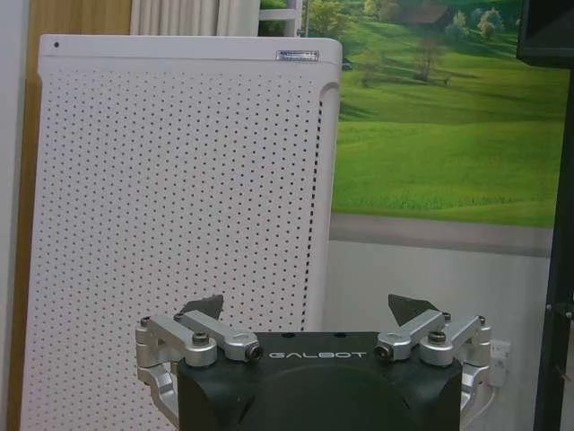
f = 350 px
How far from the camera would you say the tall white perforated appliance at (180, 180) is? 61.3 centimetres
Could you estimate how far point (213, 102) is from the camera? 60.2 centimetres
I'd like the distance from the camera to point (46, 364). 65.9 centimetres
